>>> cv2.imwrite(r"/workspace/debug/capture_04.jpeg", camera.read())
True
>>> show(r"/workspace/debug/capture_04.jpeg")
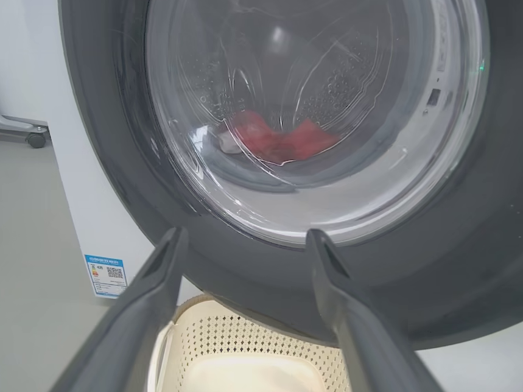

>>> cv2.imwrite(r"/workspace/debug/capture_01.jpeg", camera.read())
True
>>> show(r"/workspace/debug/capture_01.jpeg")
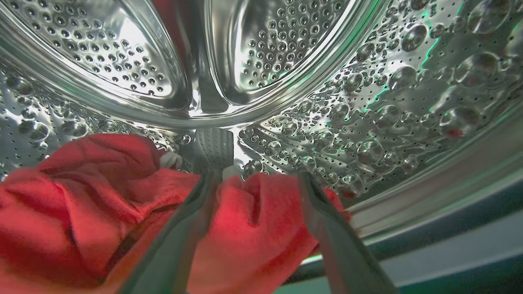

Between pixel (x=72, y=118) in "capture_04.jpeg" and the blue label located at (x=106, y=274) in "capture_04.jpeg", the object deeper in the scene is the blue label located at (x=106, y=274) in "capture_04.jpeg".
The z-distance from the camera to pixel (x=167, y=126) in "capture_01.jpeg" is 30.2 cm.
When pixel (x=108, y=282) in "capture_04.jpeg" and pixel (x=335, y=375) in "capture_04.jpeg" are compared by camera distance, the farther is pixel (x=108, y=282) in "capture_04.jpeg".
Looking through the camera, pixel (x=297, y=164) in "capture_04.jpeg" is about 39.1 cm away.
